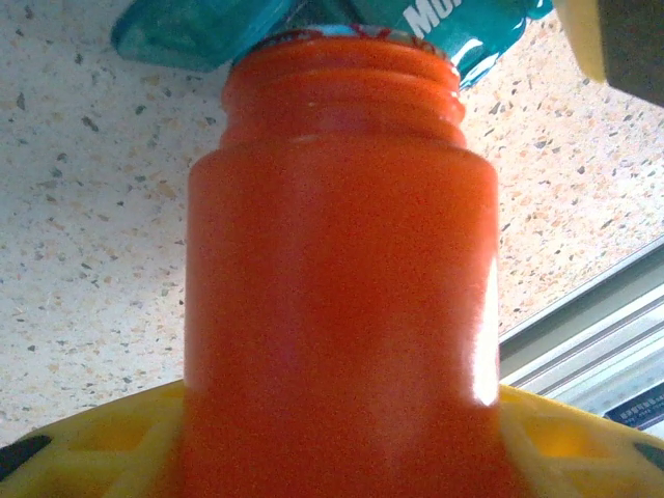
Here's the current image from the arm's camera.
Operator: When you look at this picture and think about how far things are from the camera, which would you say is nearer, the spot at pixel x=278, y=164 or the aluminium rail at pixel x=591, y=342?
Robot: The spot at pixel x=278, y=164
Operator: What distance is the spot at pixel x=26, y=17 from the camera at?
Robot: 0.085 meters
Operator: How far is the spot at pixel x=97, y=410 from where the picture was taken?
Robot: 0.073 meters
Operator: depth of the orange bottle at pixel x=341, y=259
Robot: 0.060 meters
